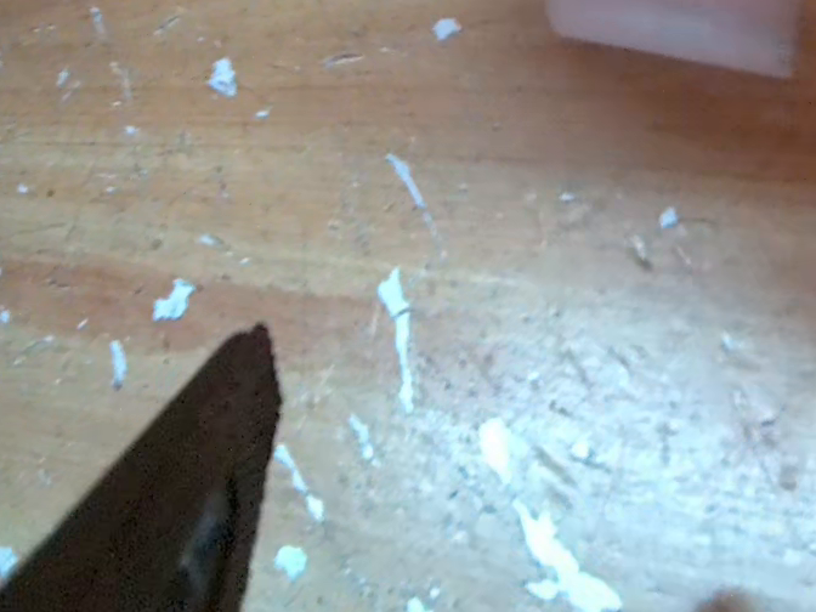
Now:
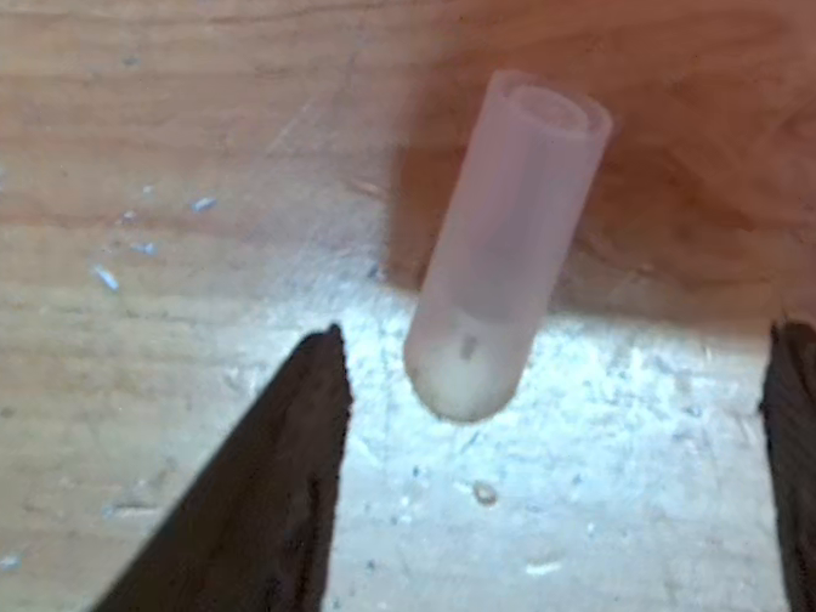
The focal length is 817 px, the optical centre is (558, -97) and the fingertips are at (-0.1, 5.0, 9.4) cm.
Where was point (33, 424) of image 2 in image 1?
out of view
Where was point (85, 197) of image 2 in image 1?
out of view
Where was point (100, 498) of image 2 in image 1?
[322, 52]
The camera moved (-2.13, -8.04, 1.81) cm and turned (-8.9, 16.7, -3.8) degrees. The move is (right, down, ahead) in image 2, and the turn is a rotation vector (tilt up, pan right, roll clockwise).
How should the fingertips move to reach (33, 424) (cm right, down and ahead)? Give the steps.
Same point in image 1: out of view, so can't triangulate
Depth: about 11.6 cm
Right of the camera: about -7.5 cm
Down from the camera: about 6.9 cm
From the fingertips = (right, down, depth) - fingertips = (-7.5, 6.9, 11.6) - (-0.1, 5.0, 9.4) = (-7.4, 1.9, 2.2) cm
Between the fingers? no
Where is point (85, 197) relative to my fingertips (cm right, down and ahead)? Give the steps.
Same point in image 1: out of view, so can't triangulate
Depth: about 11.1 cm
Right of the camera: about -6.4 cm
Down from the camera: about 3.7 cm
From the fingertips = (right, down, depth) - fingertips = (-6.4, 3.7, 11.1) - (-0.1, 5.0, 9.4) = (-6.3, -1.3, 1.7) cm
Between the fingers? no
